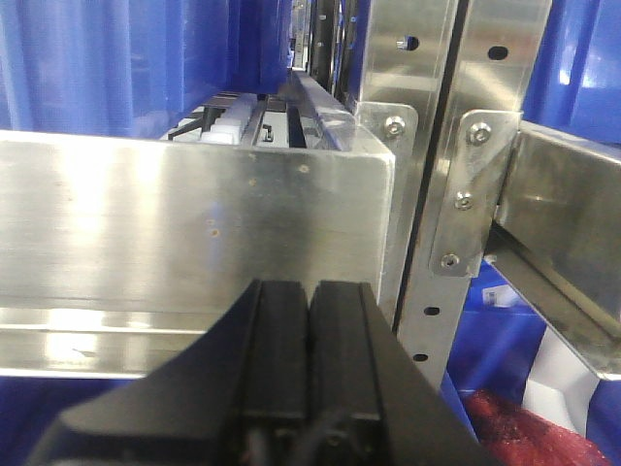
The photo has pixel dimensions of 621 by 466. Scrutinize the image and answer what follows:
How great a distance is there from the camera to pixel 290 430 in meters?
0.07

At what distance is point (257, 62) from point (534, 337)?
685mm

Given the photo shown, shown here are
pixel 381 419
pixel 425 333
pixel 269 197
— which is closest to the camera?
pixel 381 419

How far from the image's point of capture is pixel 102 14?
0.583ft

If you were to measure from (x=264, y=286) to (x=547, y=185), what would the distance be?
0.724 ft

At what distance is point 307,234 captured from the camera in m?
0.18

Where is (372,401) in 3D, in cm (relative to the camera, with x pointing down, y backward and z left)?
(3.0, -7.6, -1.1)

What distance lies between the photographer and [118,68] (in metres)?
0.19

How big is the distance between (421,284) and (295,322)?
0.28 meters

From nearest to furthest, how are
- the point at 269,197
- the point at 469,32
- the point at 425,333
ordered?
the point at 269,197, the point at 469,32, the point at 425,333

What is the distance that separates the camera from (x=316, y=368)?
0.273ft

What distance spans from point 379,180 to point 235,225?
5.7 centimetres

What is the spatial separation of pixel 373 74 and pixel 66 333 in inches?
8.25

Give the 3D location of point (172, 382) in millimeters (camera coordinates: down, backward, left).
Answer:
(26, -72, 19)

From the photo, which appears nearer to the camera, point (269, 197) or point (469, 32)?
point (269, 197)

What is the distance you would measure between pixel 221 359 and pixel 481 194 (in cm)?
29.1

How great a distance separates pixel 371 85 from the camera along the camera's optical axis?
0.940 ft

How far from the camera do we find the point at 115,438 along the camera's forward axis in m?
0.06

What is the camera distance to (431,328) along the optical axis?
38.6 cm

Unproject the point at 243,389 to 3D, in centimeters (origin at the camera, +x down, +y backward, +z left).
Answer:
(2.8, -7.7, 0.9)

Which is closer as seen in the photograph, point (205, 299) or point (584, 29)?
point (205, 299)

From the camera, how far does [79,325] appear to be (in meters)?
0.19

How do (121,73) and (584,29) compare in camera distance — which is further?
(584,29)
